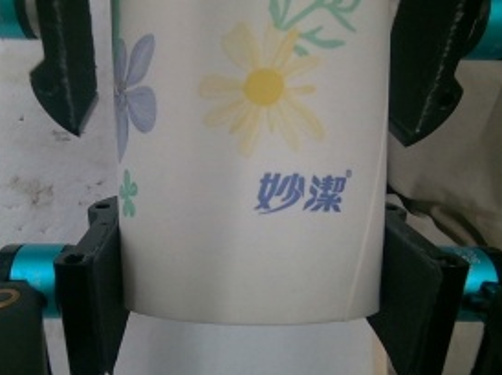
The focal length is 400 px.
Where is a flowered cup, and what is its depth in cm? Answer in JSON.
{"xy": [251, 77], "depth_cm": 5.5}
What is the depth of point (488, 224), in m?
0.354
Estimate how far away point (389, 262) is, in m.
0.074
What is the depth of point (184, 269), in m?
0.060
